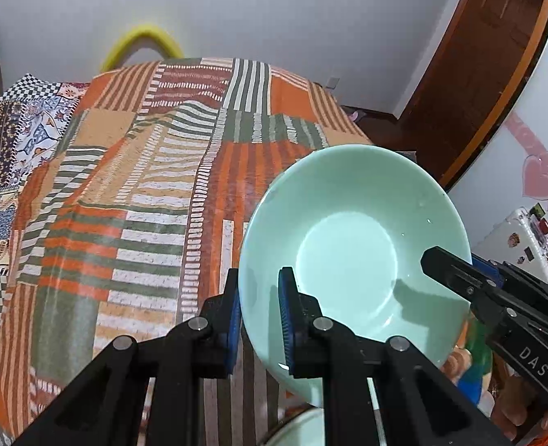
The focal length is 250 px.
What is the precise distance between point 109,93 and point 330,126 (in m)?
0.534

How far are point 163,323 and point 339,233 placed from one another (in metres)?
0.180

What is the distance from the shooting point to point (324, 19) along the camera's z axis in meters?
1.115

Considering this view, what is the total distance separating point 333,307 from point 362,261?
0.035 m

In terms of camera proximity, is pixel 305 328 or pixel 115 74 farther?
pixel 115 74

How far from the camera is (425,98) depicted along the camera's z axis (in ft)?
5.384

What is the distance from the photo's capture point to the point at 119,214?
254 mm

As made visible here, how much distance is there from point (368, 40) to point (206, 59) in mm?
1407

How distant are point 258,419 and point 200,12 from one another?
57.50 inches

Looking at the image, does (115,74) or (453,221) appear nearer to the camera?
(453,221)

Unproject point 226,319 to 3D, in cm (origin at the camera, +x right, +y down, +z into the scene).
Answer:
(-1.6, 3.4, 8.2)

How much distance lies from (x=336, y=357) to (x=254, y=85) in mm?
600

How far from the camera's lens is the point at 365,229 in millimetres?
158

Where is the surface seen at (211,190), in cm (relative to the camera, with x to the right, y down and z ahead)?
(-7.6, -4.0, 29.9)

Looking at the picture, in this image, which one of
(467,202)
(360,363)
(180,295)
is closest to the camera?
(360,363)

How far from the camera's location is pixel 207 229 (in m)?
0.271

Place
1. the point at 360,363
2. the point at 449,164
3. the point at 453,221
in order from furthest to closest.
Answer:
the point at 449,164
the point at 453,221
the point at 360,363

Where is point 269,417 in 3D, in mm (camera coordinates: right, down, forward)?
(-1, 171, 171)

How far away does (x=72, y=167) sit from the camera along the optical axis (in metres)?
0.329

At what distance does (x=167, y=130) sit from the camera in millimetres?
374

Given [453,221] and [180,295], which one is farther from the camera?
[180,295]

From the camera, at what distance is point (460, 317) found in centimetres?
11.5

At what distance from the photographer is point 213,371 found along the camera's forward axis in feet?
0.215
